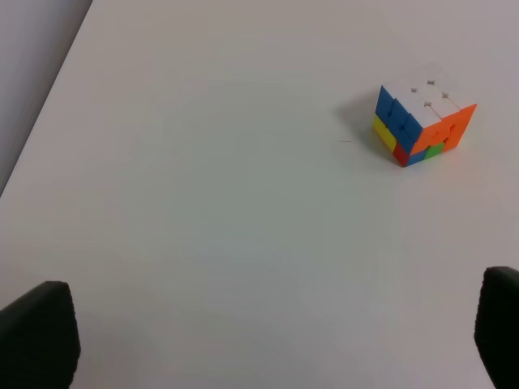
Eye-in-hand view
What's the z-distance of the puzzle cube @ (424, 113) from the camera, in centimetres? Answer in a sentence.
It's roughly 40.0 centimetres from the lens.
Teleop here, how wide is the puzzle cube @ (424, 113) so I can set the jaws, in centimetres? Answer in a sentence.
My estimate is 7.9 centimetres.
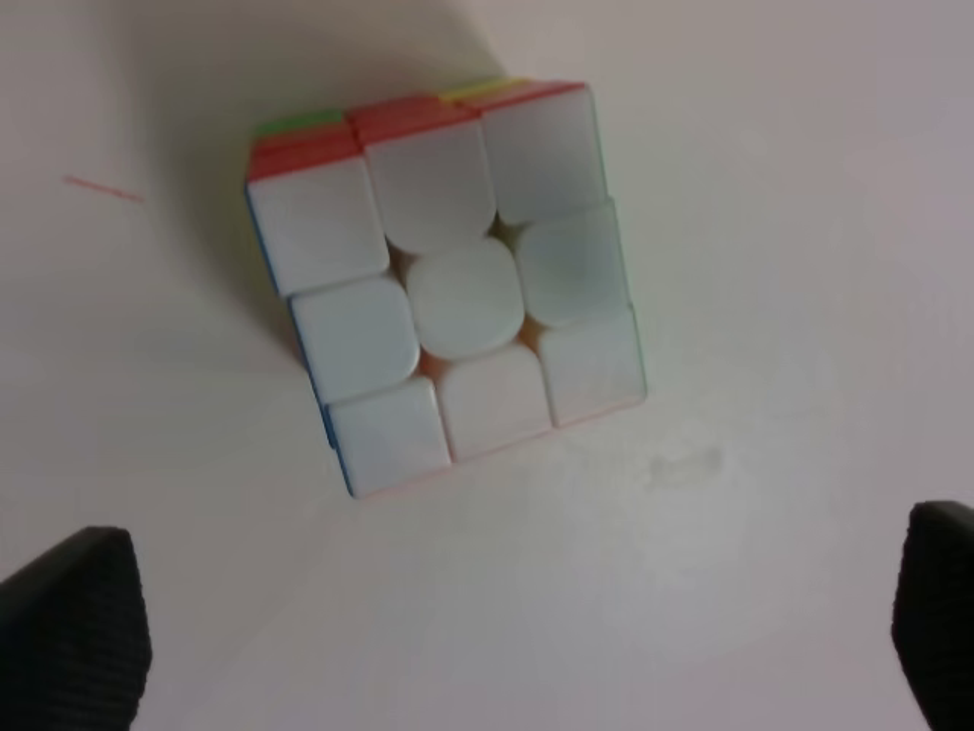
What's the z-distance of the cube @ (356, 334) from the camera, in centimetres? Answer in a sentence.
It's roughly 14.8 centimetres from the lens.
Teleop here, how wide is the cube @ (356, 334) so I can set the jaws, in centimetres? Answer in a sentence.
My estimate is 1.8 centimetres.
